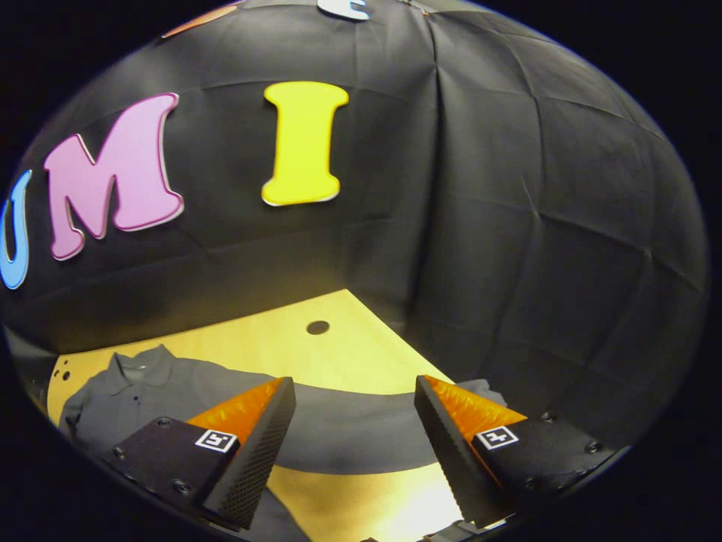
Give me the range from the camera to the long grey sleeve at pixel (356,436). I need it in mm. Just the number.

258

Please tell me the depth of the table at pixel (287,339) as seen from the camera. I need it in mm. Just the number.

512

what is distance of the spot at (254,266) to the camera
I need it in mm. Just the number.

505

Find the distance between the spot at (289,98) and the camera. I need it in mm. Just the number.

332

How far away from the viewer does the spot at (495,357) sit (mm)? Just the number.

521

